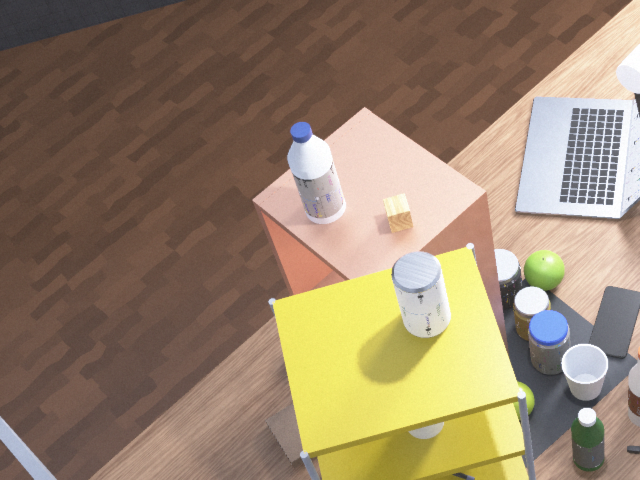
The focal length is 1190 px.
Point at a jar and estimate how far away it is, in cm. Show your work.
Location: (548, 341)
Edges: (529, 343), (569, 341)
Size in pixels = sqrt((569 - 529)^2 + (343 - 341)^2) = 40 px
Real size ≈ 7.4 cm
Depth = focal length * real size / size in pixels = 1190 * 7.4 / 40 = 220.2 cm
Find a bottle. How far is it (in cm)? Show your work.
Location: (315, 176)
Edges: (294, 179), (333, 166)
Size in pixels = sqrt((333 - 294)^2 + (179 - 166)^2) = 41 px
Real size ≈ 6.3 cm
Depth = focal length * real size / size in pixels = 1190 * 6.3 / 41 = 182.9 cm
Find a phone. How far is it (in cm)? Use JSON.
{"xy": [616, 321], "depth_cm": 233.2}
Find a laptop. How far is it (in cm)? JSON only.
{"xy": [581, 159], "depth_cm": 257.3}
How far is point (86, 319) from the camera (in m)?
3.688
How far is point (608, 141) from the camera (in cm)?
258.7
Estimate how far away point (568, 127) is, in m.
2.633
